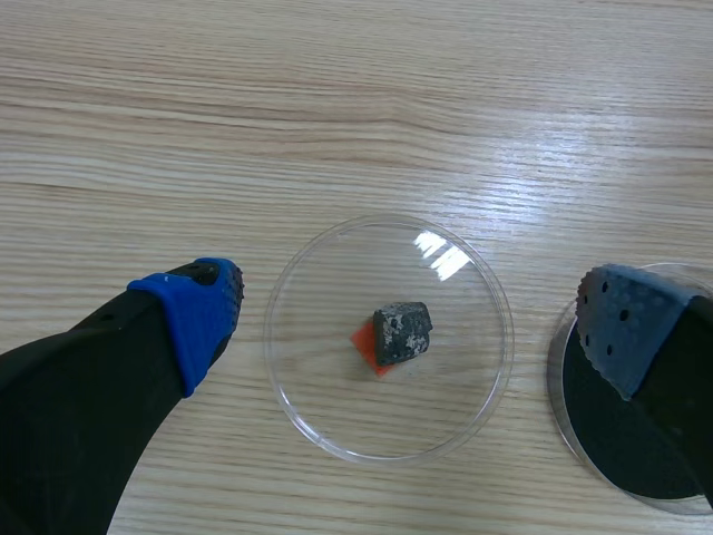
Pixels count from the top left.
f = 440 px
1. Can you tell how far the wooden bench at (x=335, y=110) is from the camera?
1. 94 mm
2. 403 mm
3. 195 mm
3
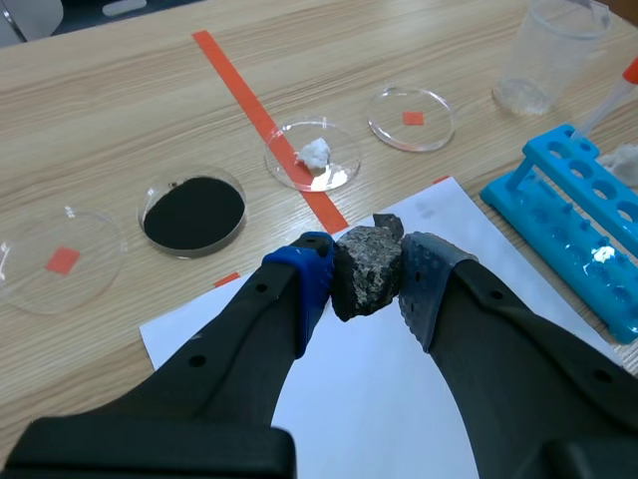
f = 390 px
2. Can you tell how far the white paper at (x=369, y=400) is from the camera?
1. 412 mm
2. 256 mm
2
